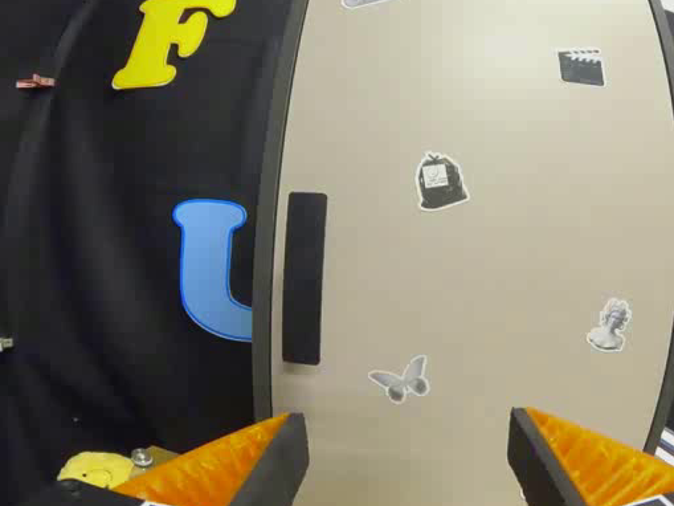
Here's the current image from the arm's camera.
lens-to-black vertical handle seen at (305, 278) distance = 0.339 m
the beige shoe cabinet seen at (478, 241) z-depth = 0.317 m
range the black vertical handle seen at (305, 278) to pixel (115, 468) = 0.516 m
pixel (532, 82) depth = 0.306 m
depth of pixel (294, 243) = 0.341 m
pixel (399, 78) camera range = 0.328 m
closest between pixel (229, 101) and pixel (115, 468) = pixel (115, 468)
